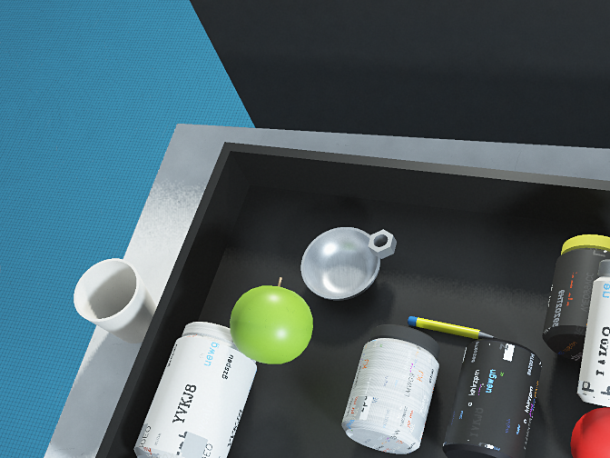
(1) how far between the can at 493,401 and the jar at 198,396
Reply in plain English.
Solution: Between the can at 493,401 and the jar at 198,396, the distance is 28.3 centimetres.
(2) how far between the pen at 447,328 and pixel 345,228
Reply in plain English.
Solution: Between the pen at 447,328 and pixel 345,228, the distance is 16.3 centimetres.
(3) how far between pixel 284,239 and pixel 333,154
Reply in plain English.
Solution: Between pixel 284,239 and pixel 333,154, the distance is 12.0 centimetres.
